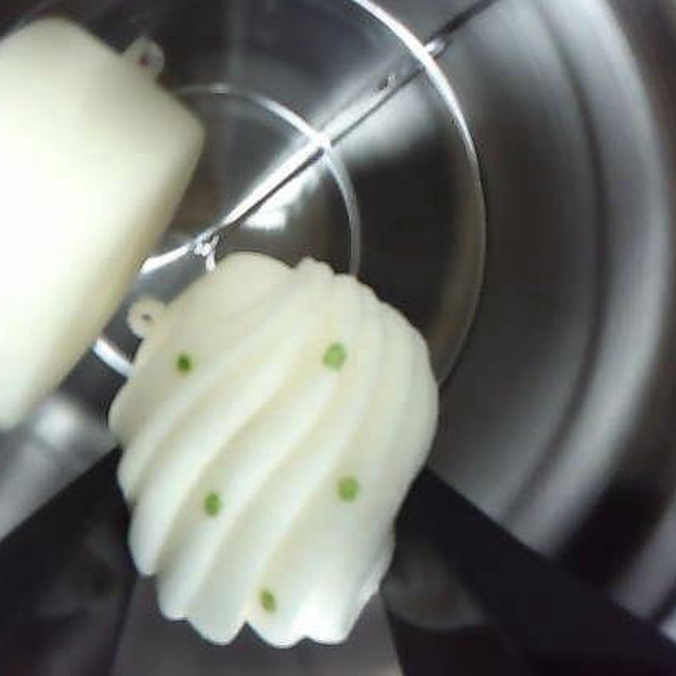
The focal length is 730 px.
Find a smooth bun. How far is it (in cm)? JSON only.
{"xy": [10, 284], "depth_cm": 10.3}
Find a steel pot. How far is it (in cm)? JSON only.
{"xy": [632, 217], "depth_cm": 12.0}
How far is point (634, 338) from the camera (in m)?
0.121
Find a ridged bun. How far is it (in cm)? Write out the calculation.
Location: (273, 458)
Edges: (198, 633), (327, 268)
Apparent size = √((327 − 198)² + (633 − 268)²) = 387 px
Physical size ≈ 5.3 cm
Distance from the camera = focal length × physical size ÷ apparent size = 730 × 5.3 ÷ 387 = 10.0 cm
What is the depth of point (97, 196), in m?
0.104
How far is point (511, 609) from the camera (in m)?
0.073
